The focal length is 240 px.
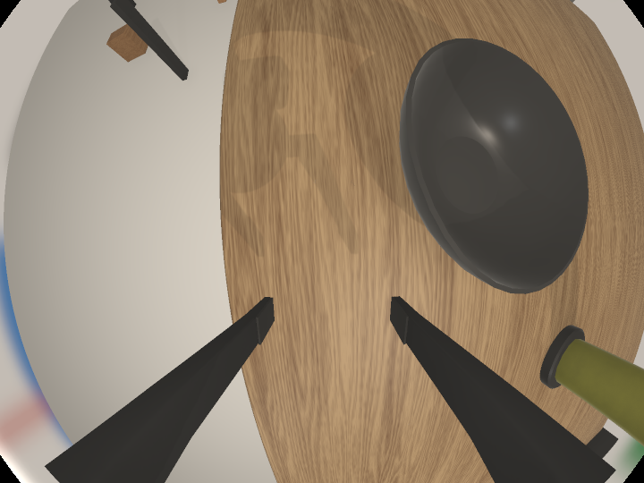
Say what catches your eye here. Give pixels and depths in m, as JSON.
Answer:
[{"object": "bowl", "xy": [494, 165], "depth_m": 0.171}]

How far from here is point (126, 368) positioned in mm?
1149

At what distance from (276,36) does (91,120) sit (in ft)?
6.79

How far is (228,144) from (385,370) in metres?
0.23

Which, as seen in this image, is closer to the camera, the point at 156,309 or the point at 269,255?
the point at 269,255

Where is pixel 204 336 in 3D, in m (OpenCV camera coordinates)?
(-0.638, 0.517, 1.128)

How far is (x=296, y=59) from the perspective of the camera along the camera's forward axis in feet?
0.56

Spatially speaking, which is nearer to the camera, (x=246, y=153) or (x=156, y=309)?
(x=246, y=153)

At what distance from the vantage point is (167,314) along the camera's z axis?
3.684ft

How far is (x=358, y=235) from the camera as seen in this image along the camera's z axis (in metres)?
0.18

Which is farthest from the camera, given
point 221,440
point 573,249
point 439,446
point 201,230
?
point 221,440

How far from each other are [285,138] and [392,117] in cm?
8.9

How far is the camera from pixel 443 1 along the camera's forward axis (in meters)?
0.16

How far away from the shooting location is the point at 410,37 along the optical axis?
169mm

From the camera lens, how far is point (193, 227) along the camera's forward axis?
1099 millimetres

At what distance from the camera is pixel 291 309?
182 mm

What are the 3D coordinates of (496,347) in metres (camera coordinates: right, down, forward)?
(0.179, 0.109, 0.184)

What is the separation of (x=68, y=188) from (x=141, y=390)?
5.378ft
